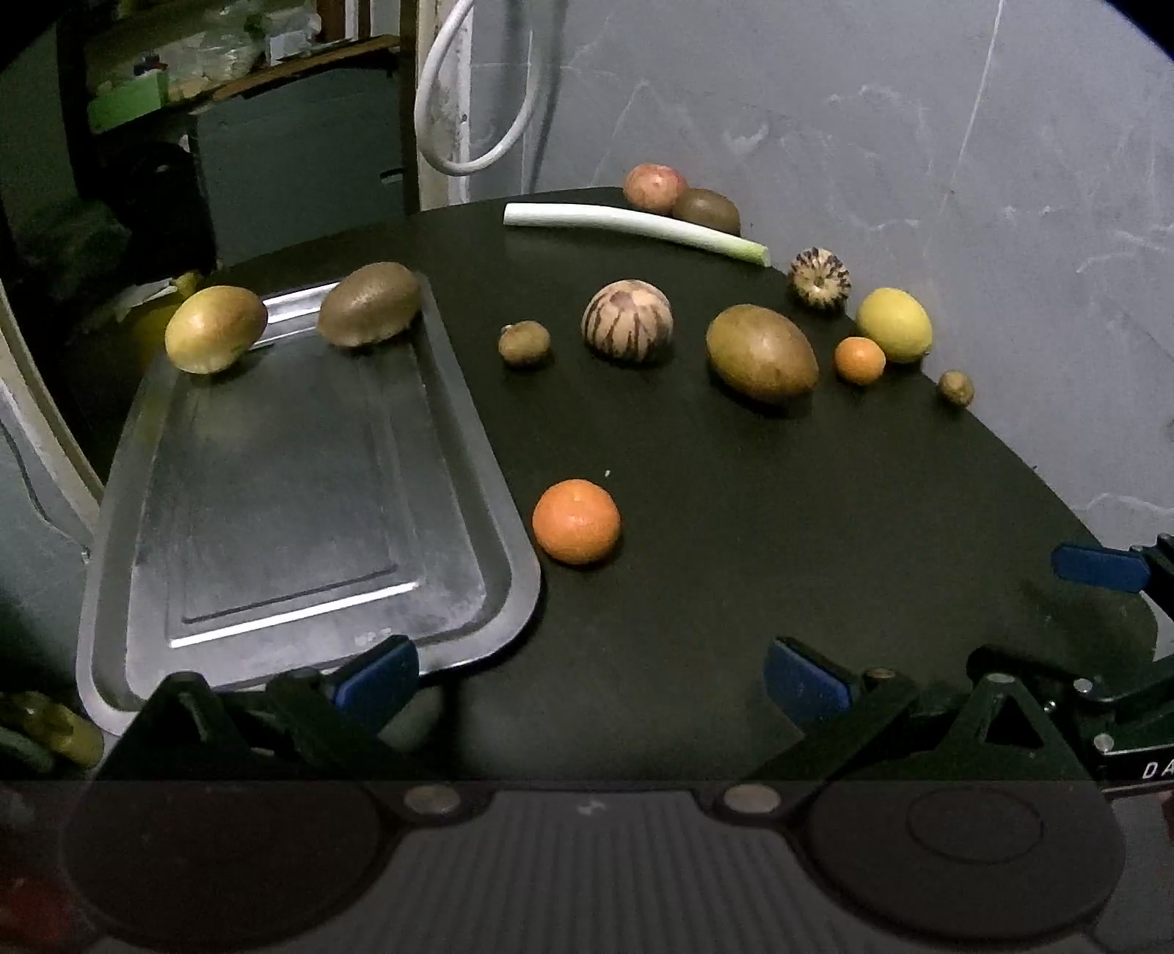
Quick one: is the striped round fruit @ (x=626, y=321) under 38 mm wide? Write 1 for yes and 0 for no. 0
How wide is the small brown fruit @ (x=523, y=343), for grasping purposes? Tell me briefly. The small brown fruit @ (x=523, y=343) is roughly 31 mm across.
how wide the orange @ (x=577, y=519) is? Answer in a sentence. A gripper closing on the orange @ (x=577, y=519) needs an opening of about 35 mm.
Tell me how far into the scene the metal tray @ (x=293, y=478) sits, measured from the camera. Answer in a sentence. The camera is separated from the metal tray @ (x=293, y=478) by 242 mm.
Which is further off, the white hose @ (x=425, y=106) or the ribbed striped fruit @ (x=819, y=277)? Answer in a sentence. Of the white hose @ (x=425, y=106) and the ribbed striped fruit @ (x=819, y=277), the one farther from the camera is the white hose.
